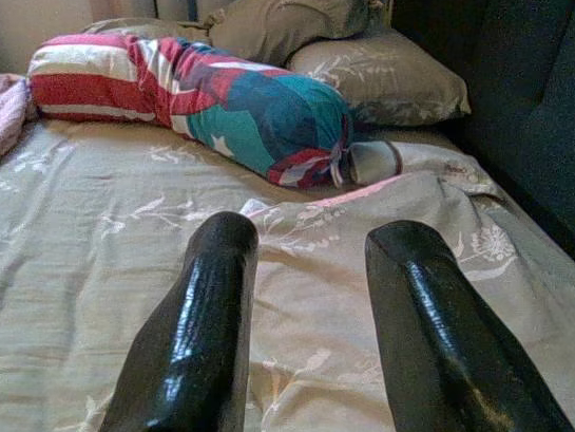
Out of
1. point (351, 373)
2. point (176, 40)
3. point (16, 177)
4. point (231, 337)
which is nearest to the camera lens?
point (231, 337)

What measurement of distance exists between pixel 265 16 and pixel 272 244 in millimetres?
710

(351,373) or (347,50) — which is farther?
(347,50)

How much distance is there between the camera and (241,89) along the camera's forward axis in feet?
2.551

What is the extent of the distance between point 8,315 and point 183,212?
303mm

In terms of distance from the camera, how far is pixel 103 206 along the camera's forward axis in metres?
0.751

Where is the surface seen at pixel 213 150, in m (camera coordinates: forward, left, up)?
(0.907, 0.158, 0.139)

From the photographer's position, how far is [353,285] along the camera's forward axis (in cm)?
47.3

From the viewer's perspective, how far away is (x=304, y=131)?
724 mm

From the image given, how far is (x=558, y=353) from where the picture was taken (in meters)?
0.385

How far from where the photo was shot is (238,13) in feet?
3.540

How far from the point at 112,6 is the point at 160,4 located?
143mm

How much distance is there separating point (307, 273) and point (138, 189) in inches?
17.40

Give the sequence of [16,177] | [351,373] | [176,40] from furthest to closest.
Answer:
[176,40] → [16,177] → [351,373]

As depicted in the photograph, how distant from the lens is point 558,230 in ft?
2.343

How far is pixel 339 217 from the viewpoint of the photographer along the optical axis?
0.567 m

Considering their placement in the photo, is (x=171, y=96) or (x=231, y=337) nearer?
(x=231, y=337)

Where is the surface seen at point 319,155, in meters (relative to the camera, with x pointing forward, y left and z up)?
(0.749, -0.056, 0.105)

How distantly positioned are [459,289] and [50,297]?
2.053 ft

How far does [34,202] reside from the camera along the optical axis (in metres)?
0.748

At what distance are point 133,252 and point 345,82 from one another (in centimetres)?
54.9

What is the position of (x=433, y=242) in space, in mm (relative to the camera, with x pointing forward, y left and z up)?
(88, -30, -6)

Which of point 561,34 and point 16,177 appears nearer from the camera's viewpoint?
point 561,34
